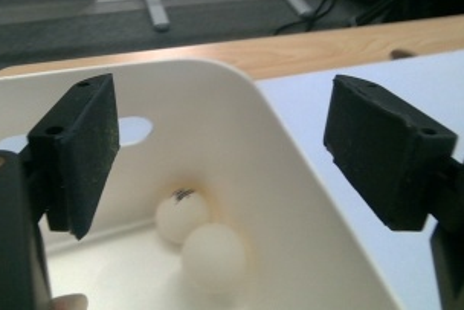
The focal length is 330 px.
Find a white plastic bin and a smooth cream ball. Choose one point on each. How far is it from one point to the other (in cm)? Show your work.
White plastic bin: at (219, 148), depth ≈ 21.3 cm
Smooth cream ball: at (182, 211), depth ≈ 25.4 cm
Difference in the image plane ≈ 5.7 cm
Depth difference = 25.4 - 21.3 = 4.1 cm
Straight-line distance = √(difference in the image plane² + depth difference²) = √(5.7² + 4.1²) = 7.0 cm
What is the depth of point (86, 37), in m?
1.496
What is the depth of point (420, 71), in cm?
43.0
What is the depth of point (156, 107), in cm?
19.1
